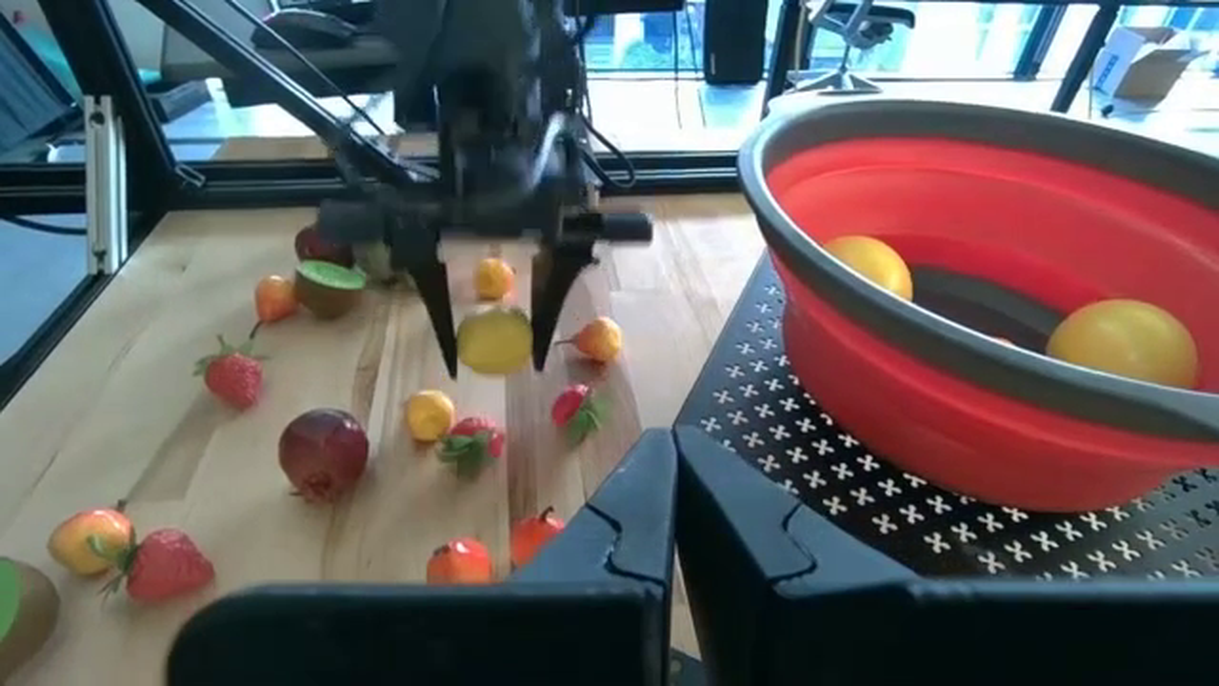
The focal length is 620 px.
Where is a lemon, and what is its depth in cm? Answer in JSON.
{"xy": [492, 332], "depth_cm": 35.8}
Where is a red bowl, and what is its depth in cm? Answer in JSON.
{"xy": [1010, 197], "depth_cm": 27.0}
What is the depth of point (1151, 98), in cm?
363.5
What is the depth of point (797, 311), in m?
0.212
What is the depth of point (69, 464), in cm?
36.0
